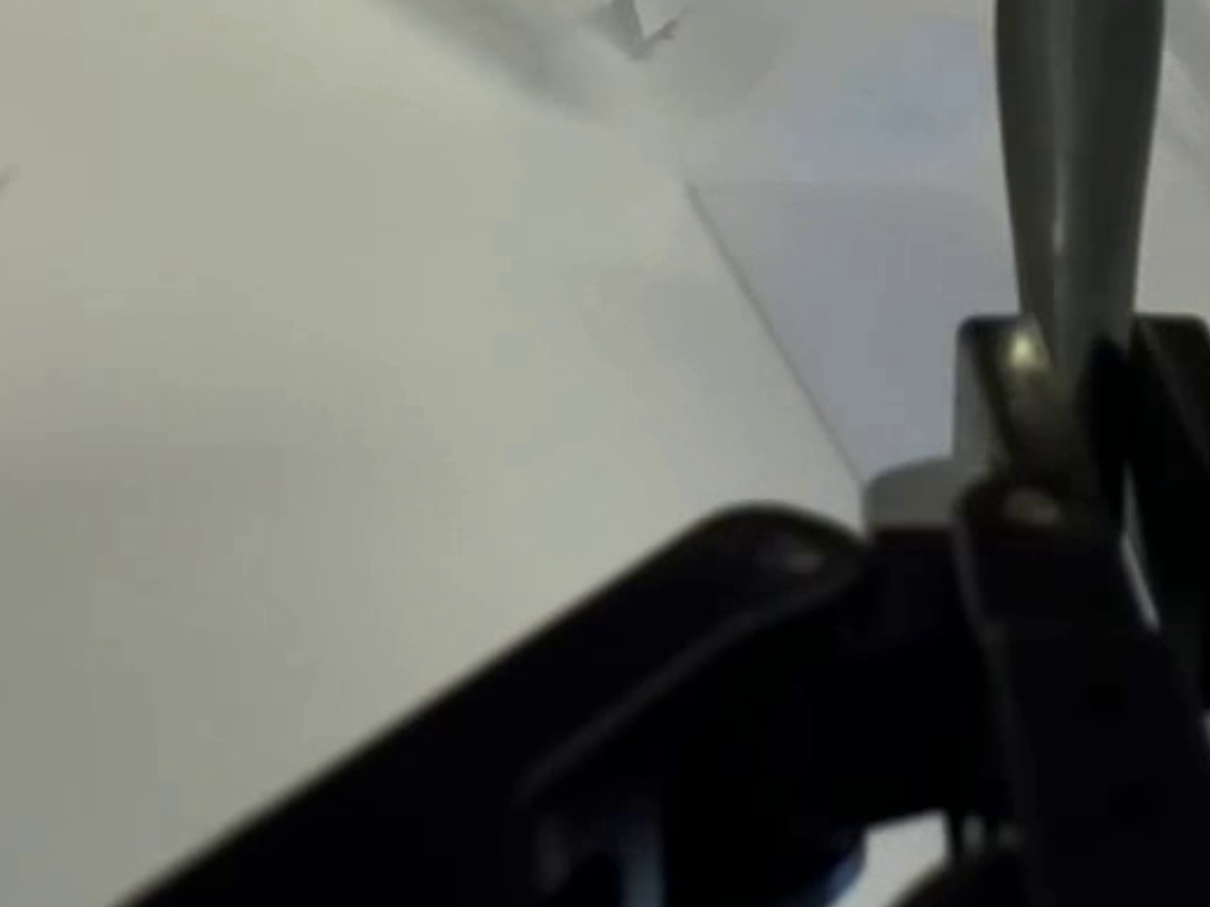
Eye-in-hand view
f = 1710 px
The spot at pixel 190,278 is 0.0cm above the table.
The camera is 16.9cm above the table.
